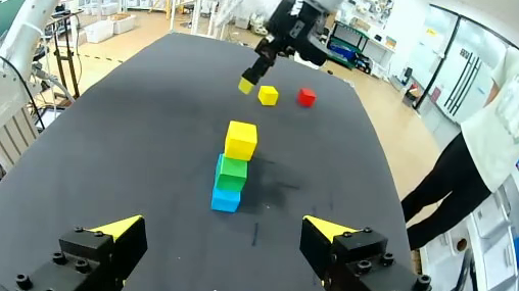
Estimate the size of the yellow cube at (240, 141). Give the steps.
Actual size ≈ 4.0 cm
Endpoints: (238, 158), (244, 123)
Size in the image = √((244 − 238)² + (158 − 123)²) = 36 px
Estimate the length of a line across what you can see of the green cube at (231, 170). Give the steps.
Actual size ≈ 3.6 cm
Endpoints: (227, 190), (234, 159)
Size in the image = √((234 − 227)² + (190 − 159)²) = 32 px
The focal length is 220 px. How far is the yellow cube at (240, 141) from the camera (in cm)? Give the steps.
Distance = focal length × actual size ÷ size in the image = 220 × 4.0 ÷ 36 = 24.4 cm
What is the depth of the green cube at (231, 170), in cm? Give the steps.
Distance = focal length × actual size ÷ size in the image = 220 × 3.6 ÷ 32 = 24.8 cm
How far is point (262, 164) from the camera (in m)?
0.326
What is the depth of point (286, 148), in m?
0.363
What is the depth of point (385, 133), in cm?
189.2
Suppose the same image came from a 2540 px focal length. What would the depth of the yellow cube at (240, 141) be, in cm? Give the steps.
Distance = focal length × actual size ÷ size in the image = 2540 × 4.0 ÷ 36 = 282.2 cm
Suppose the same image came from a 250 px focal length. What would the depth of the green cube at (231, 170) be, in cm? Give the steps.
Distance = focal length × actual size ÷ size in the image = 250 × 3.6 ÷ 32 = 28.1 cm
